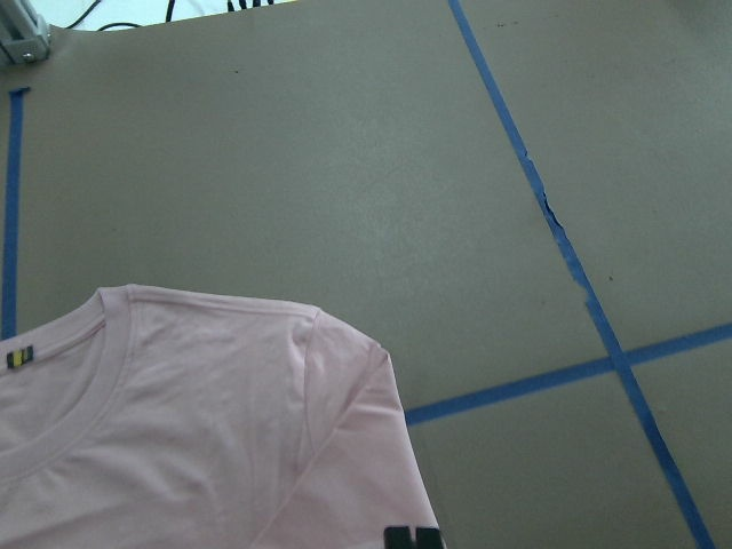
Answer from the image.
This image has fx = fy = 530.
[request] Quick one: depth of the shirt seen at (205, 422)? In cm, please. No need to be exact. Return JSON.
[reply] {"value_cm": 33}
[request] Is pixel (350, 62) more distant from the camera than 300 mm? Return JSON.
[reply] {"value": true}
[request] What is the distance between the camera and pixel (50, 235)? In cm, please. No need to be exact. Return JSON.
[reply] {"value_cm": 39}
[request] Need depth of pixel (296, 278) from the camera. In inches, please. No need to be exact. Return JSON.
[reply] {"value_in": 15}
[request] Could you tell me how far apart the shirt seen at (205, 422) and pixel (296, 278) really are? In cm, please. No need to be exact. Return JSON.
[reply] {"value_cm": 11}
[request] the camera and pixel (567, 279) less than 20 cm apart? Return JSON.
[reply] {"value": false}
